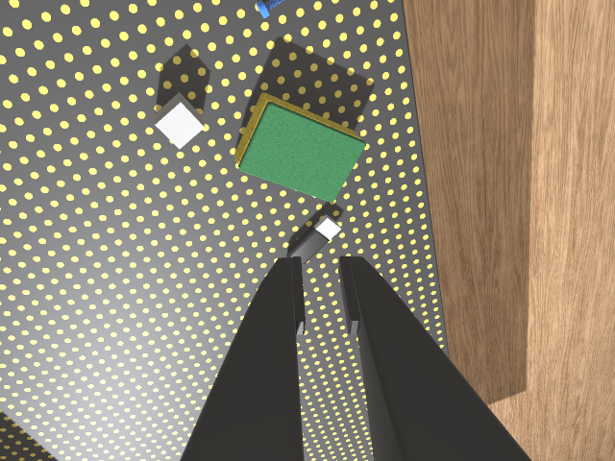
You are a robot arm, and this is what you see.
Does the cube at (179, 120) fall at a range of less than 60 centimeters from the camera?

Yes

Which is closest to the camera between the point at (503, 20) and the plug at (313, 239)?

The nearer one is the plug at (313, 239).

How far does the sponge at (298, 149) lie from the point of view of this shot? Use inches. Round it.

Approximately 14 inches.

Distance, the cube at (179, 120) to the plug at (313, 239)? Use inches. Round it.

Roughly 7 inches.

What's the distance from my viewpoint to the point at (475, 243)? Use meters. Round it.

Close to 1.41 meters.

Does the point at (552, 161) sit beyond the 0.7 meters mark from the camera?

Yes

